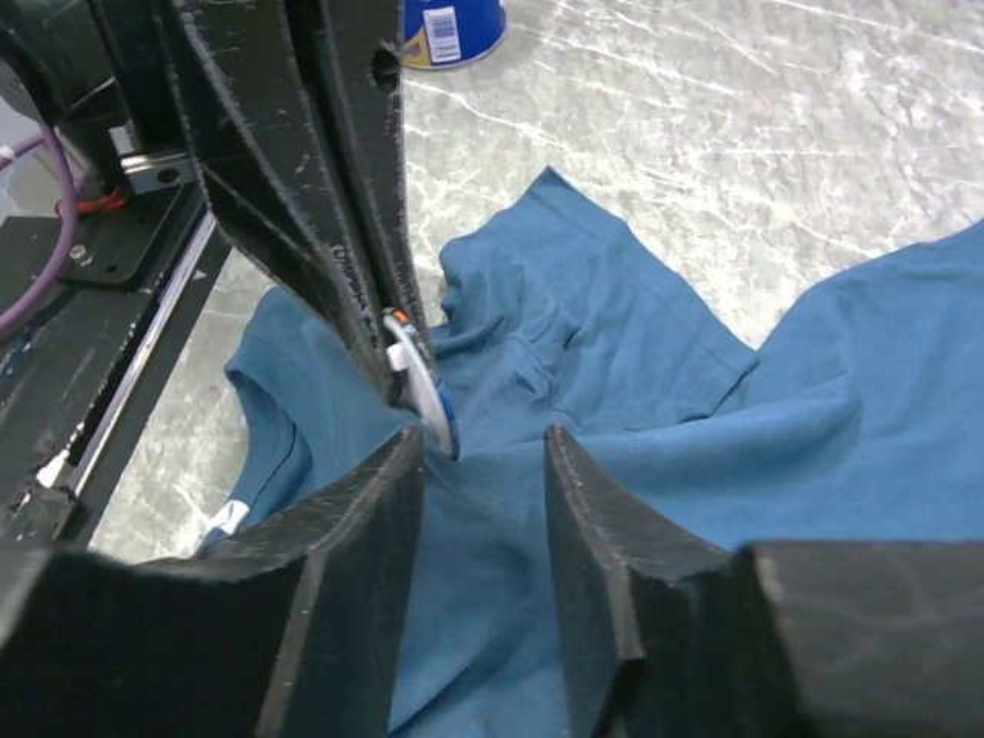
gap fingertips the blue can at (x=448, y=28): 0.388 metres.
